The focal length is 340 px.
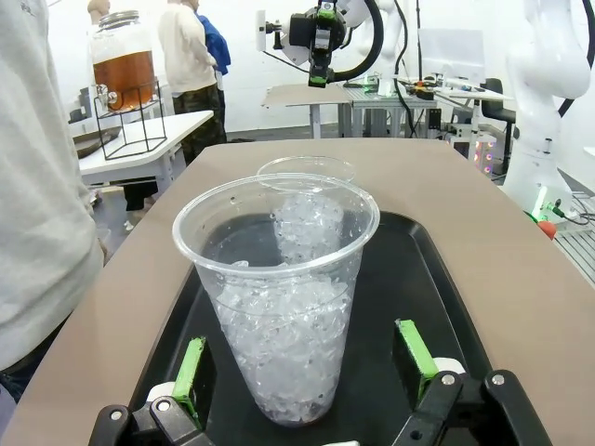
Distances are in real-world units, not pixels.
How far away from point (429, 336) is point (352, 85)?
8.758ft

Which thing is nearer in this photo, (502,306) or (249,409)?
(249,409)

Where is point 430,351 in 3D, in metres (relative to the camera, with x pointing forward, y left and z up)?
(0.249, -0.109, -0.100)

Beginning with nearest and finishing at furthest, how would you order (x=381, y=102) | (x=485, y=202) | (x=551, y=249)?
(x=551, y=249)
(x=485, y=202)
(x=381, y=102)

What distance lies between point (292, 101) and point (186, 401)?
2188 millimetres

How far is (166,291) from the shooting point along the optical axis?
337mm

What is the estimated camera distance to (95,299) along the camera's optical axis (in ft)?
1.069

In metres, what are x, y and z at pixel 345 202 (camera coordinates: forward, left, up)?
(0.173, -0.024, 0.014)

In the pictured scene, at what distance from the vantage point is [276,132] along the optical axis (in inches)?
157.95

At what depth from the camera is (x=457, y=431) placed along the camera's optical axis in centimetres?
18.4

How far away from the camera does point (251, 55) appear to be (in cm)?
353.2

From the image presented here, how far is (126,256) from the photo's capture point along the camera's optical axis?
397 mm

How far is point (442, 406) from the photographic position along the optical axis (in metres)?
0.080

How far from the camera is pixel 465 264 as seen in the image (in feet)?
1.132

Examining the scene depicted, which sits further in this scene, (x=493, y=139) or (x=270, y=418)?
(x=493, y=139)

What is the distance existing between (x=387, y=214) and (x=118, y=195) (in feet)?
9.829

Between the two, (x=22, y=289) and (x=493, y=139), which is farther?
(x=493, y=139)

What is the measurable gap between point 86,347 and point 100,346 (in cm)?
1.7

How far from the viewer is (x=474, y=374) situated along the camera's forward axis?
8.60 inches

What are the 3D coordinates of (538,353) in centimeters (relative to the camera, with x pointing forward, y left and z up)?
(22.5, -20.9, -10.8)

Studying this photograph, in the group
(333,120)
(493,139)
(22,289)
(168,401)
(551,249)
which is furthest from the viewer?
(333,120)

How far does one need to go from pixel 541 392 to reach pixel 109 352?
373 mm

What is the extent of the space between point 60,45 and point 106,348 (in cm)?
498.5
